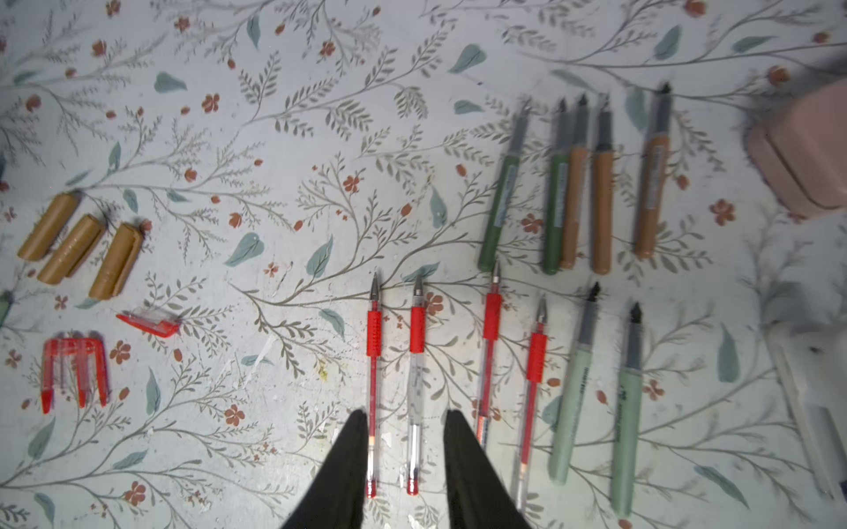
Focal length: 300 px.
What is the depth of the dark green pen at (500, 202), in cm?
22.0
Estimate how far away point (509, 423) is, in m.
0.20
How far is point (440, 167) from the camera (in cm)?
22.8
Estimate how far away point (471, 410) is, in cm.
20.3
